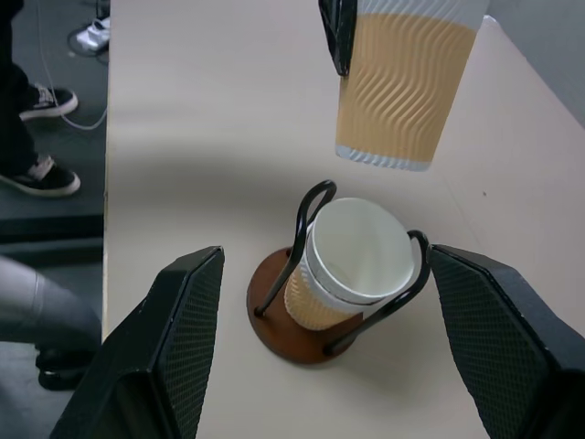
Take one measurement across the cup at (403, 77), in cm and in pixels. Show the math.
Physical size ≈ 5.3 cm
Edges: (350, 66), (457, 88)
Size in the image = √((457 - 350)² + (88 - 66)²) = 109 px
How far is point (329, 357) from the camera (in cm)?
28.7
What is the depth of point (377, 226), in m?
0.247
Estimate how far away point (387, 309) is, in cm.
21.9
